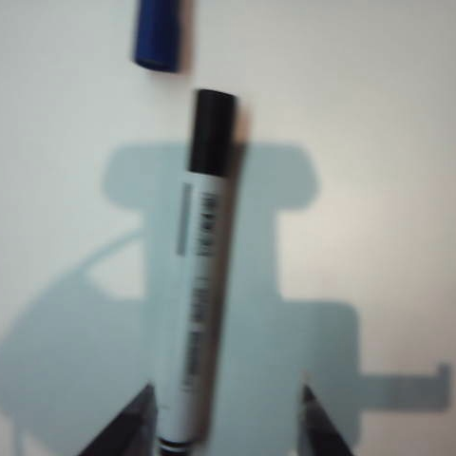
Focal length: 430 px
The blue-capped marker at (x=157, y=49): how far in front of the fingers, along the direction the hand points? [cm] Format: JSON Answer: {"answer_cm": 10.8}
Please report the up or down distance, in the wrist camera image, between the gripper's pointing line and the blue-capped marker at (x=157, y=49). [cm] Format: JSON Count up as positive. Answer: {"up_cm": 6.0}
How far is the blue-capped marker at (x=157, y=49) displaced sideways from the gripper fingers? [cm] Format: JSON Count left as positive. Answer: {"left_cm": 3.3}
